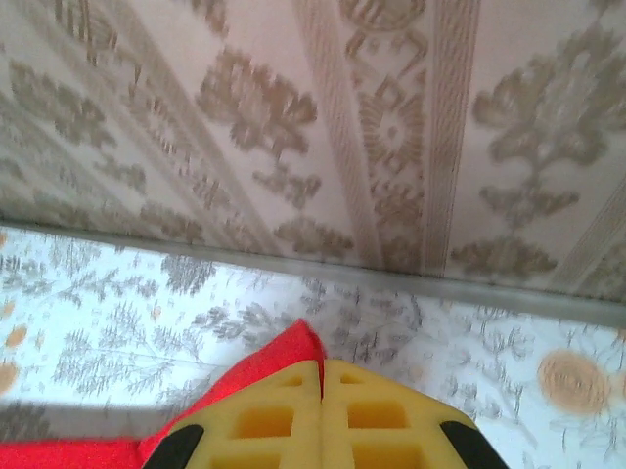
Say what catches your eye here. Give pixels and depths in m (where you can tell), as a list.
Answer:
- patterned wall (391, 126): 0.186 m
- t-shirt (269, 366)

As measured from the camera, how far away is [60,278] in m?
0.38

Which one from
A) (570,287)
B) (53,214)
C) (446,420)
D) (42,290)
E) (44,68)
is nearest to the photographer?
(446,420)

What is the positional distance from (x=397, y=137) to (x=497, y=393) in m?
0.18

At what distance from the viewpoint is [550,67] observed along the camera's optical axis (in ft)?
0.46

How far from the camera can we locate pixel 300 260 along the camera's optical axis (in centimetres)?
34.8

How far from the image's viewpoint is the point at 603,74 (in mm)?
138

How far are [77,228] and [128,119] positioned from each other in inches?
10.44

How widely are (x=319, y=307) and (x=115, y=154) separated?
0.19 meters

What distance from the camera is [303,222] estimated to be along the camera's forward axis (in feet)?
0.95

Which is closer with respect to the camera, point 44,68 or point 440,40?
point 440,40

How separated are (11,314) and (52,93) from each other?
0.859ft

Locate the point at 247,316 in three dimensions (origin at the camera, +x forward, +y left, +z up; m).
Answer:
(0.316, 0.056, -0.068)

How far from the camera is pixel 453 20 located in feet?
0.44

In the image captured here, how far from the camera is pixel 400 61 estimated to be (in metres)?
0.15

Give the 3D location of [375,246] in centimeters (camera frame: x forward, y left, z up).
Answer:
(29.6, -4.6, -1.0)

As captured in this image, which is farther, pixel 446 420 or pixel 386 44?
pixel 386 44

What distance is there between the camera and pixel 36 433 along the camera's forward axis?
1.002 ft
